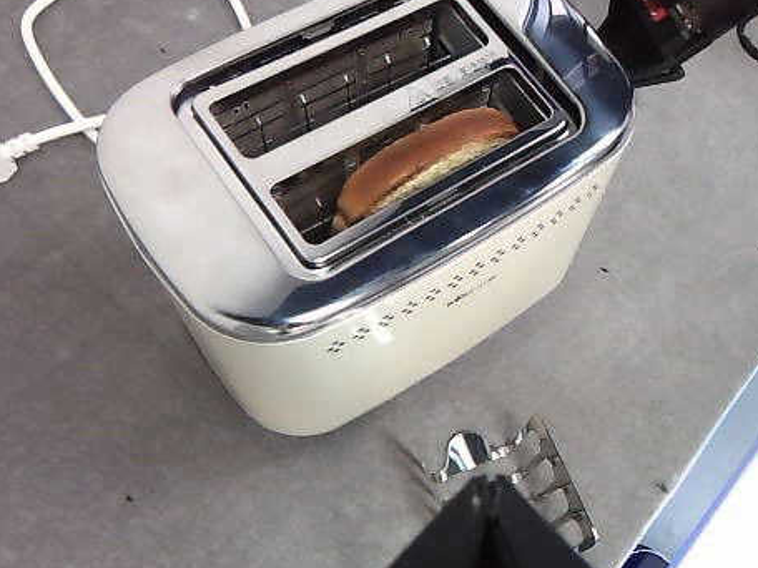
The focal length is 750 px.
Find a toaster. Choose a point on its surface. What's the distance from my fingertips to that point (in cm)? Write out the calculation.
Where the fingertips would meet: at (487, 500), depth ~ 13.3 cm
Toaster: at (361, 306), depth ~ 32.6 cm
Ahead = object depth - fingertip depth = 32.6 - 13.3 = 19.3 cm
Right of the fingertips ~ -5.5 cm
Down from the fingertips ~ -4.5 cm
Total distance = sqrt(ahead**2 + right**2 + down**2) = sqrt(19.3**2 + (-5.5)**2 + (-4.5)**2) = 20.6 cm
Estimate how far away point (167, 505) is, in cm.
45.0
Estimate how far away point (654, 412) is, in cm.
51.5
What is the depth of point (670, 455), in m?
0.505
